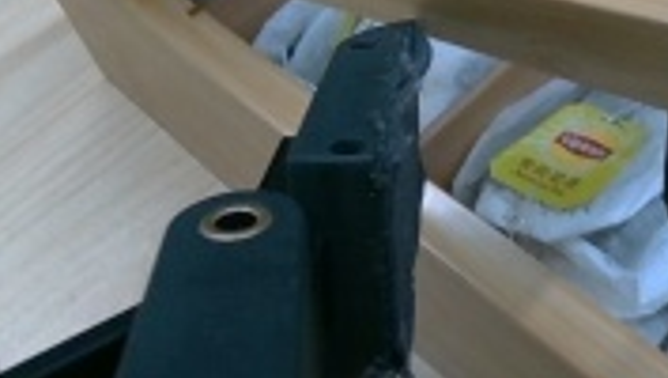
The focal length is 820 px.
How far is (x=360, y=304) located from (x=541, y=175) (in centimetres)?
9.8

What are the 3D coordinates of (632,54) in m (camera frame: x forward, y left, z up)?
(0.084, -0.032, 0.014)

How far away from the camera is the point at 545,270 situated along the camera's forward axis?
150 mm

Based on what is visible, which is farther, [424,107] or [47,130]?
[47,130]

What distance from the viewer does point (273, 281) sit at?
2.75 inches

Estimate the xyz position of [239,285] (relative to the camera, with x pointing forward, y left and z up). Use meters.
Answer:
(0.070, 0.007, -0.008)

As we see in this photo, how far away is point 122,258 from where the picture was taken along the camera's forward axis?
26.2 centimetres

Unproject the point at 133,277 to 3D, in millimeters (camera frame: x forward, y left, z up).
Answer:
(257, 56, -25)

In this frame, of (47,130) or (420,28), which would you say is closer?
(420,28)

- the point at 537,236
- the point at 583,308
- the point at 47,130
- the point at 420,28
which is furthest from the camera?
the point at 47,130

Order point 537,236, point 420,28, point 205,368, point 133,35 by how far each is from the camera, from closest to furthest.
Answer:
point 205,368 < point 420,28 < point 537,236 < point 133,35

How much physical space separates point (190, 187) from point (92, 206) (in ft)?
0.099

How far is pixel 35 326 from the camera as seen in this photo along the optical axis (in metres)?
0.255

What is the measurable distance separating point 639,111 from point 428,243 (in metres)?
0.063

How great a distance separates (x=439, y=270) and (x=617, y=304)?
1.41 inches

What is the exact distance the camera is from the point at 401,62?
0.097 metres

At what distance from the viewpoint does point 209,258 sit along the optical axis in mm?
74

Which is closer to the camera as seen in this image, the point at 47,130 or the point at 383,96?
the point at 383,96

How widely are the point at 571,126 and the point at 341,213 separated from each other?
11.7 cm

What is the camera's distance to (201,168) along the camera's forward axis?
27.4 cm

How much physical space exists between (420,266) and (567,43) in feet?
0.283

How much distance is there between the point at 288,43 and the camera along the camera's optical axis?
0.207 metres

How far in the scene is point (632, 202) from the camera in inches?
6.46
